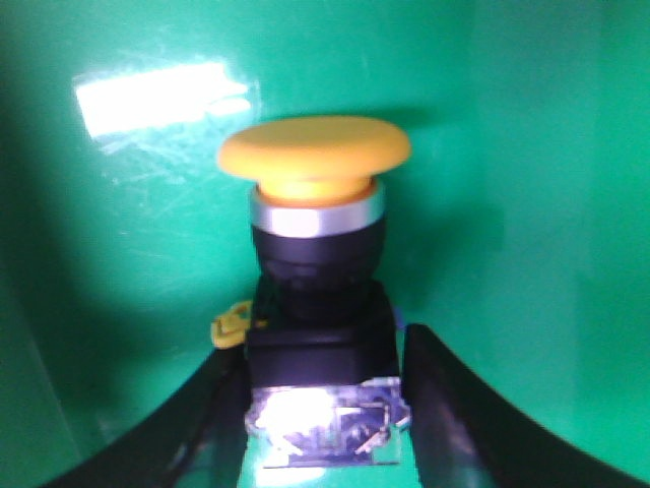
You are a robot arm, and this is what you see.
Work out how far point column 509, row 108 is from the camera's viewpoint. I need it in millimeters. Number only.
117
What's the range from the camera to point column 315, row 132? I need it in millimeters. Number only.
98
distance point column 598, row 121 and point column 509, row 108
I need it in millimeters. Number only.
23
Looking at this photo, what's the depth of point column 598, row 121? I need it in millimeters. Number only.
121
camera to point column 600, row 465 distance pls
I need it in millimeters. Number only.
64
What's the depth of point column 636, row 354 in this frame? I need it in millimeters. Number only.
144
What depth does the camera see point column 330, row 315 at? I need it in millimeters. Number only.
102
Given 60mm, is point column 255, row 89 nearer the camera than that?
no
